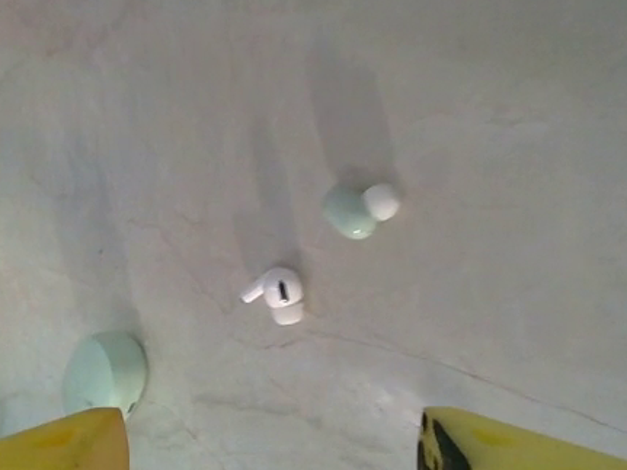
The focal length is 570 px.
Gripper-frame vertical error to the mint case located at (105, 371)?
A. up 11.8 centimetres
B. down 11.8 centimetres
B.
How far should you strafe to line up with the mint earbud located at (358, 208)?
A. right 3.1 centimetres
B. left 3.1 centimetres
A.
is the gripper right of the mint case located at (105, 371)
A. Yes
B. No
A.
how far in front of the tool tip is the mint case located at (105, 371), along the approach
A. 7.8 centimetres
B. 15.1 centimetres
B.
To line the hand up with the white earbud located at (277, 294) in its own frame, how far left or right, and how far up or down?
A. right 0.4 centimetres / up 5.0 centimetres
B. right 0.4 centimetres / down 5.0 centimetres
B.
